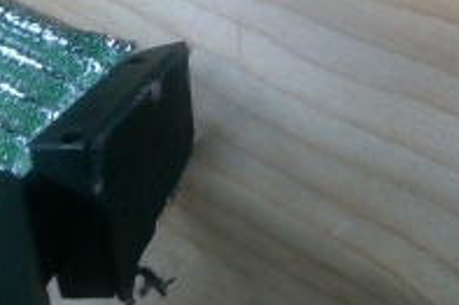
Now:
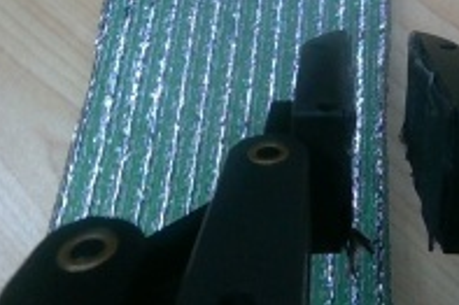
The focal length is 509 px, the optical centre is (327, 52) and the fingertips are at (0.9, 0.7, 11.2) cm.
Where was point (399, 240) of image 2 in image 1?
[206, 272]
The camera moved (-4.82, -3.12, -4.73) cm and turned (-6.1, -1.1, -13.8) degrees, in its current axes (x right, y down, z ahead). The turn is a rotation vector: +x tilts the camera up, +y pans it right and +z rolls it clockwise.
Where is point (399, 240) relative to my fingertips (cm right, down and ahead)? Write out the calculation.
Same point in image 1: (206, 272)
Lens distortion: small
Without the rotation = (206, 272) rotated by (6.1, 1.1, 13.8) degrees = (180, 178)
Shift in x = 180 - 399 = -219 px
Pixels from centre = 180 - 327 = -147 px
Depth = (focal length * move right - pixels from centre * move ahead) / shift = (509 * (-4.82) - (-147) * (-4.73)) / (-219) = (-2453.38 - 695.31) / (-219) = -3148.69 / (-219) = 14.4 cm
Right of the camera = (x - centre x) * depth / focal length = (399 - 327) * 14.4 / 509 = 2.0 cm
Down from the camera = (y - centre y) * depth / focal length = (240 - 52) * 14.4 / 509 = 5.3 cm
From the fingertips = (right, down, depth) - fingertips = (2.0, 5.3, 14.4) - (0.9, 0.7, 11.2) = (1.1, 4.6, 3.2) cm
Between the fingers? no
